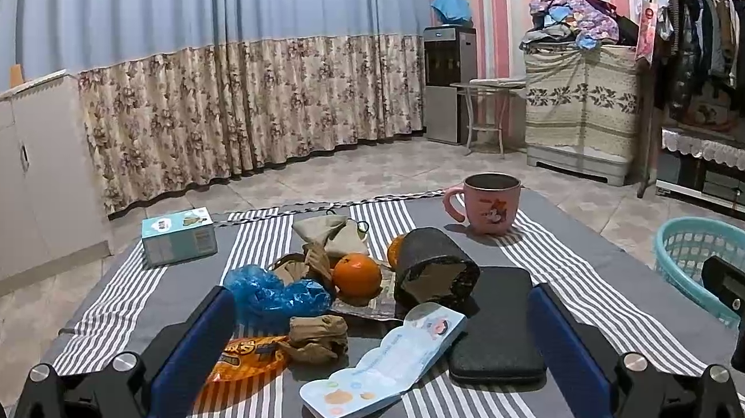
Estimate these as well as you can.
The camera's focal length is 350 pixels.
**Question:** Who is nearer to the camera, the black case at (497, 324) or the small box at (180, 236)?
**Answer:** Looks like the black case.

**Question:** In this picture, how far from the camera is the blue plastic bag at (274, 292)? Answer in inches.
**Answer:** Its depth is about 11.8 in.

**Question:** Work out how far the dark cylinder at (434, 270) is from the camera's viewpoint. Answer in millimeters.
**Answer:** Close to 308 mm.

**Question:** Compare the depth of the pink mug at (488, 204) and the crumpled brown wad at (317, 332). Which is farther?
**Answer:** The pink mug is more distant.

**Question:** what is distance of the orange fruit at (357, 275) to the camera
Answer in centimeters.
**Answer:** The camera is 33.3 cm from the orange fruit at (357, 275).

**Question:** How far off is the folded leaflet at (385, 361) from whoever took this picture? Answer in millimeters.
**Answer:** Its depth is about 267 mm.

